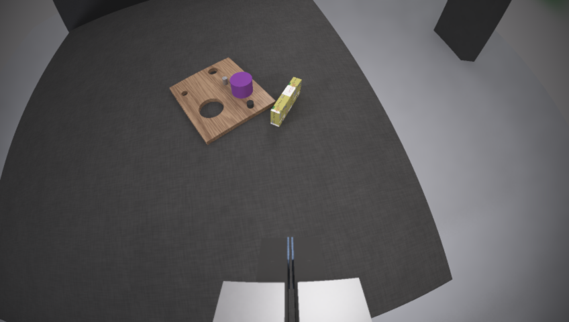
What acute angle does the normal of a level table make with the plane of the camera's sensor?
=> Approx. 62°
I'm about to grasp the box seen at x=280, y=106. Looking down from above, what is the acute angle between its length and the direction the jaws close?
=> Approx. 64°
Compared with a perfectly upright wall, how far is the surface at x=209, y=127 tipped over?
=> Approx. 90°
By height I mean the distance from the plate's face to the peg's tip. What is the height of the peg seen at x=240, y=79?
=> Approx. 3.2 cm
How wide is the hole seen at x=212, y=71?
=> Approx. 2.2 cm
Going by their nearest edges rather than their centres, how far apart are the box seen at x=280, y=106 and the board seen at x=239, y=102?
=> Approx. 1.3 cm
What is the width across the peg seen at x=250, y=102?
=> Approx. 1.3 cm
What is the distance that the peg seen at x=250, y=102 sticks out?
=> Approx. 1.0 cm
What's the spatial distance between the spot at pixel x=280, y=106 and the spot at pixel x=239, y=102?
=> Approx. 8.9 cm
